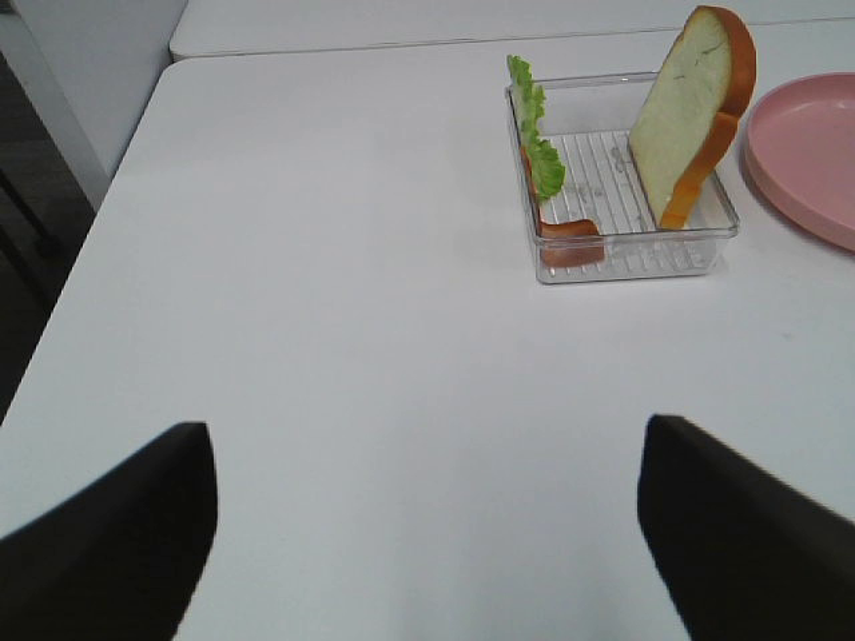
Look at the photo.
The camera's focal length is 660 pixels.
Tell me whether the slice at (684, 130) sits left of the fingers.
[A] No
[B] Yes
A

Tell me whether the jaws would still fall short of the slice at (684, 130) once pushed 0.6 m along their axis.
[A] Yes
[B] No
B

